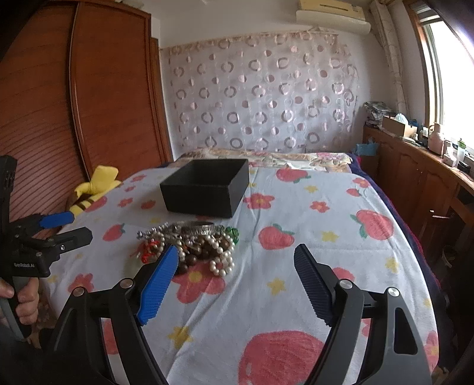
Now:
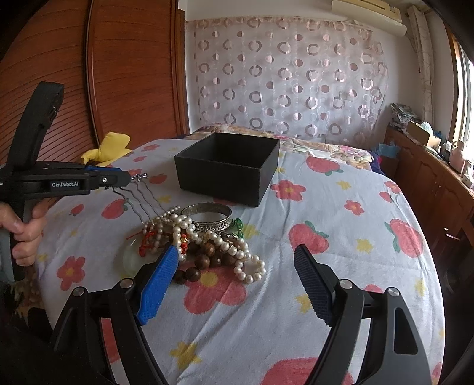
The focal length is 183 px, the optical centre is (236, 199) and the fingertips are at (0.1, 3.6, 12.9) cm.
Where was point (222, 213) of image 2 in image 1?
[202, 226]
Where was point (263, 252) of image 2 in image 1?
[238, 251]
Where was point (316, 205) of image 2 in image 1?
[283, 210]
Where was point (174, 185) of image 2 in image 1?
[162, 209]
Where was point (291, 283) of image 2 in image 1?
[262, 273]
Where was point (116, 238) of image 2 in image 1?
[118, 256]
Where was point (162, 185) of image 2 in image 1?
[152, 210]
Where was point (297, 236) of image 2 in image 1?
[266, 237]
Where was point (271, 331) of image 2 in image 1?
[248, 311]
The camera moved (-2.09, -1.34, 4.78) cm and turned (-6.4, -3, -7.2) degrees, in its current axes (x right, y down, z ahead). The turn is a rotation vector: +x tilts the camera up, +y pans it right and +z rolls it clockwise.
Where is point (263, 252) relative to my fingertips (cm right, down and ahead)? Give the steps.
Same point in image 1: (238, 251)
Lens distortion: small
Without the rotation = (238, 251) rotated by (6.4, 3, 7.2) degrees = (242, 230)
Disparity in y = 230 - 252 = -22 px
Pixels from centre = 230 - 199 = 31 px
Depth = (focal length · move down - pixels from centre · move ahead) / disparity = (183 · (-1.34) - 31 · 4.78) / (-22) = (-245.22 - 148.18) / (-22) = -393.4 / (-22) = 17.9 cm
Right of the camera ≈ 2.8 cm
Down from the camera ≈ 5.4 cm
From the fingertips = (right, down, depth) - fingertips = (2.8, 5.4, 17.9) - (0.1, 3.6, 12.9) = (2.7, 1.8, 5.0) cm
Would the fingertips close on that exact spot? no
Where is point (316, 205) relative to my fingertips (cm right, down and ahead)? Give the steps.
Same point in image 1: (283, 210)
Lens distortion: too large to triangulate
Depth ≈ 24.2 cm
Right of the camera ≈ 11.3 cm
Down from the camera ≈ 0.9 cm
From the fingertips = (right, down, depth) - fingertips = (11.3, 0.9, 24.2) - (0.1, 3.6, 12.9) = (11.2, -2.7, 11.3) cm
Would the fingertips close on that exact spot? no
